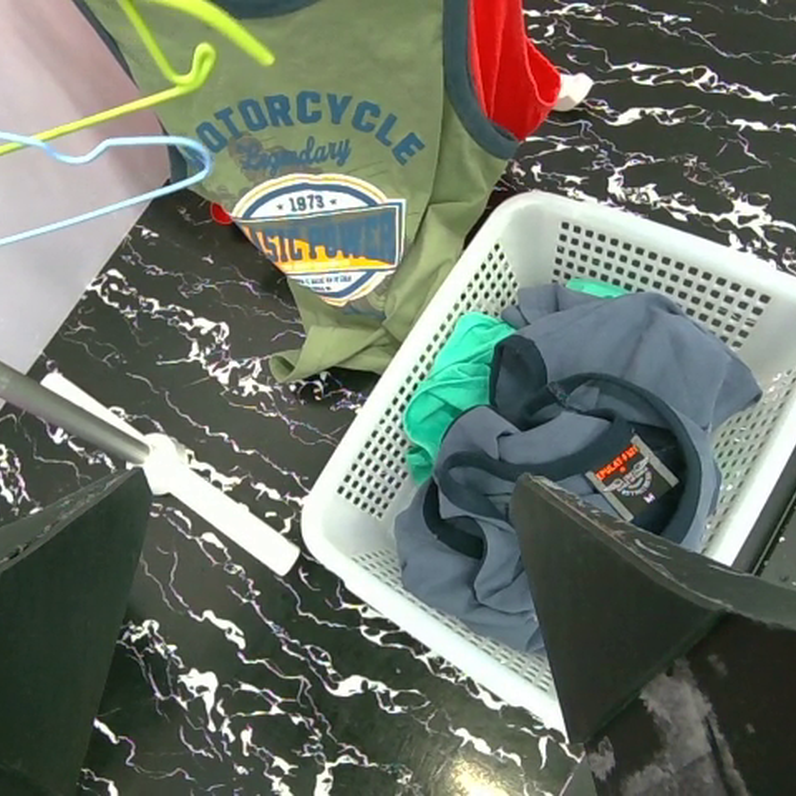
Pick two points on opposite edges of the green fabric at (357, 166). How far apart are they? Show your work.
Real span ≈ 24.2 cm
Edges: (230, 210), (491, 122)
Span in pixels = √((491 - 230)² + (210 - 122)²) = 275 px
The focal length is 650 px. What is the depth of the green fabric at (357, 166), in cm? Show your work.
Depth = focal length × real span / span in pixels = 650 × 24.2 / 275 = 57.2 cm
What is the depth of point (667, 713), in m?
0.082
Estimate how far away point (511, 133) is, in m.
0.552
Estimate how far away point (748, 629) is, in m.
0.066
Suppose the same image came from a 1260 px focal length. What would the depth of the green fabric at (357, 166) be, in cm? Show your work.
Depth = focal length × real span / span in pixels = 1260 × 24.2 / 275 = 110.9 cm
